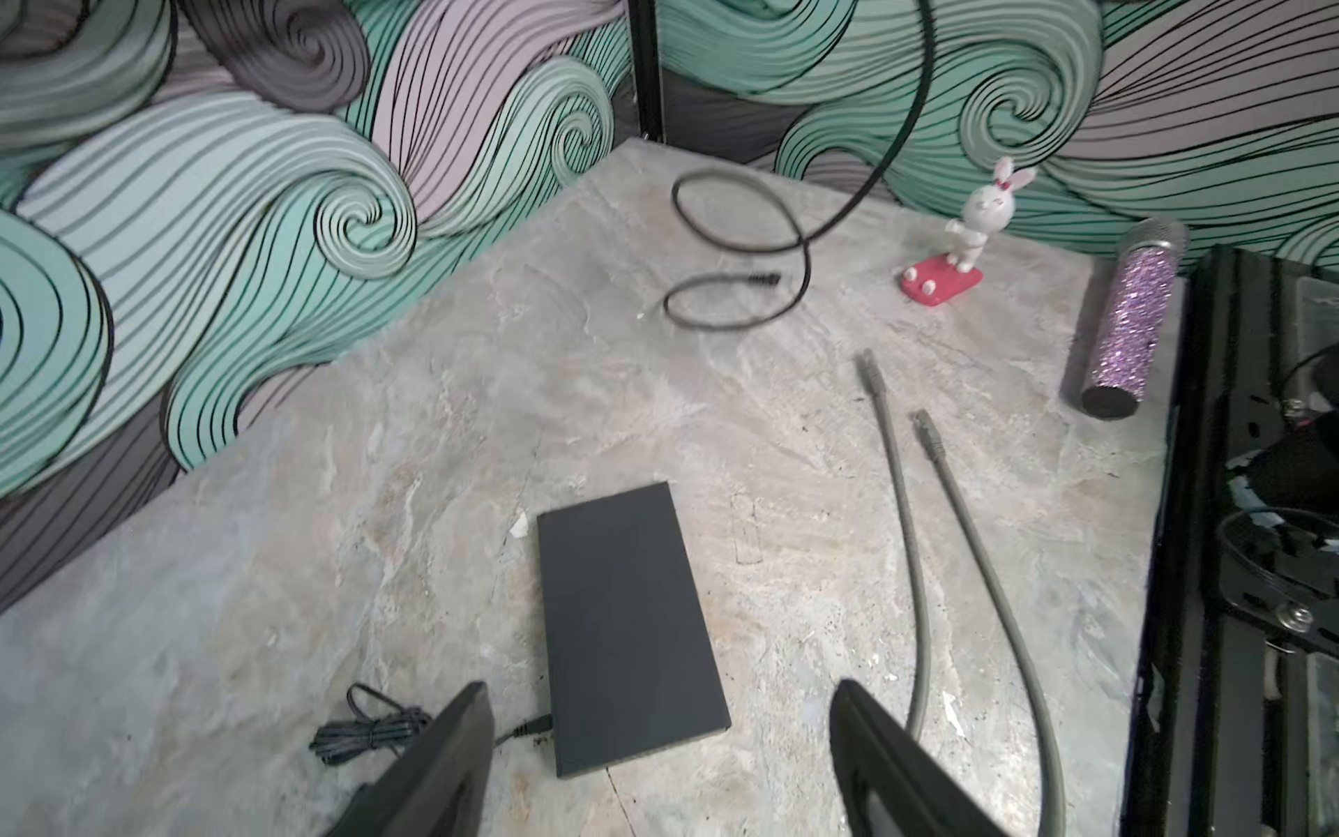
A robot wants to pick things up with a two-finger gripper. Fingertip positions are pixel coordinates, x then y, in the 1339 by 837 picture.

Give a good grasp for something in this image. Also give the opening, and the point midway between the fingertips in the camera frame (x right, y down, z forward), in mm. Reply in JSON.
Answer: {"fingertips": [[964, 190], [1036, 211]], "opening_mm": 65, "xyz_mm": [329, -208, 453]}

